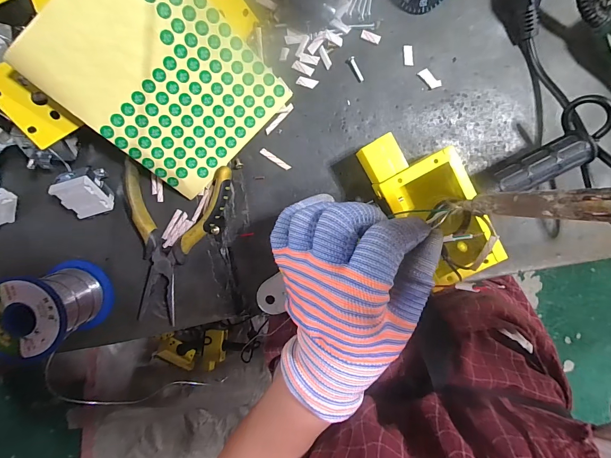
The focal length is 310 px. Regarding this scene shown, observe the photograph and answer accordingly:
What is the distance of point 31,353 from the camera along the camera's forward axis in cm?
23.7

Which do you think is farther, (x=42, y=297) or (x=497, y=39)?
(x=497, y=39)

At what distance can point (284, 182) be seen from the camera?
0.284 meters

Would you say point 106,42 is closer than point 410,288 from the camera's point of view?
No

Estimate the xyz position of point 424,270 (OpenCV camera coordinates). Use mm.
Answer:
(70, 24, 189)

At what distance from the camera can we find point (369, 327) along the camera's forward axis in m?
0.169

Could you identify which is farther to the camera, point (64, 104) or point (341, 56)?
point (341, 56)

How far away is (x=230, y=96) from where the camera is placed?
0.260m

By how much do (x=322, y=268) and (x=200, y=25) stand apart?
0.676 feet

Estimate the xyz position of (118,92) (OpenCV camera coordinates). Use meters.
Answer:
(-0.142, -0.103, 0.233)

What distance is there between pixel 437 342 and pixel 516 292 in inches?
7.57

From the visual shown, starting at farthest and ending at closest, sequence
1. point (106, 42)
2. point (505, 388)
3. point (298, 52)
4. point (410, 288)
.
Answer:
point (505, 388), point (298, 52), point (106, 42), point (410, 288)

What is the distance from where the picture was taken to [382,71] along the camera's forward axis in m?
0.277

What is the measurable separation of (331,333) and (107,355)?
125.7 cm

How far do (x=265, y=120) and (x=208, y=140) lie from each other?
5.2cm

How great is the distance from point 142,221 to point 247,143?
0.378 feet

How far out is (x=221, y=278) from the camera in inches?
11.52

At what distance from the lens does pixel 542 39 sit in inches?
10.91

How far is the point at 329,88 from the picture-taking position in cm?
27.8

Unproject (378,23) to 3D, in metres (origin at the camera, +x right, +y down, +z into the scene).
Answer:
(0.063, -0.179, 0.272)

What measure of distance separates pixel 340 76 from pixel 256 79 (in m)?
0.074

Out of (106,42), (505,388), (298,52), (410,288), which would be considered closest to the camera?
(410,288)

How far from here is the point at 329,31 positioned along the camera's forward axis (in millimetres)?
269
